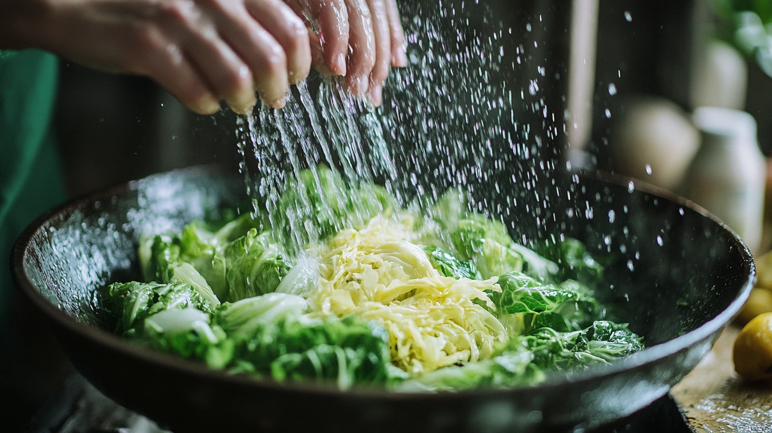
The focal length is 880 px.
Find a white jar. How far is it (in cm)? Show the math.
Pixel: (729, 172)
Edge pixels: (715, 106), (753, 252)
Size in the image = sqrt((753 - 715)^2 + (252 - 106)^2) = 151 px
Real size ≈ 13.0 cm
Distance from the camera = focal length * real size / size in the image = 880 * 13.0 / 151 = 75.8 cm
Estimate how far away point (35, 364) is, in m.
0.888
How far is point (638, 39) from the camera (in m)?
0.975
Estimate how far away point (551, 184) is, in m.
0.676
